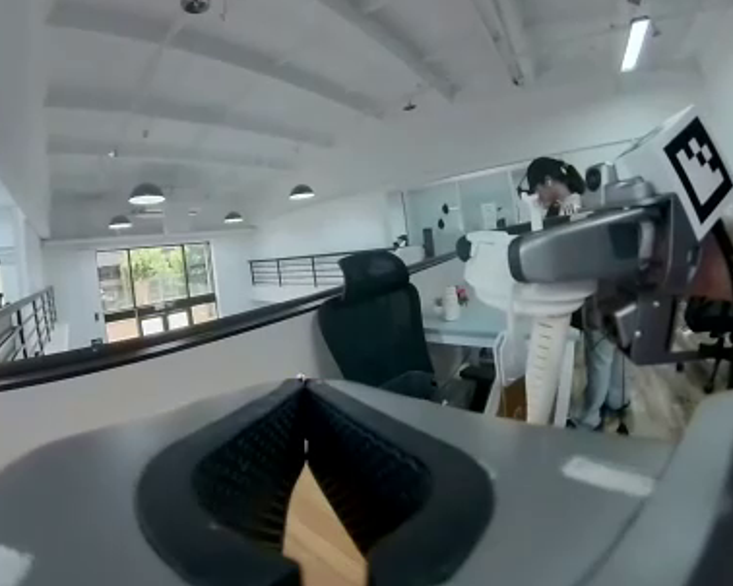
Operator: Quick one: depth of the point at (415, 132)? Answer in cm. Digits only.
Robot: 528.4
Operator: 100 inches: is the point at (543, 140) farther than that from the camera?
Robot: yes
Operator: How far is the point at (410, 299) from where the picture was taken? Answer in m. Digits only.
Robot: 1.316
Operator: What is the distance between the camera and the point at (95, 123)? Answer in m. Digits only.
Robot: 2.735
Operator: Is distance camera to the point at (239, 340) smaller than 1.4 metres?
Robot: yes
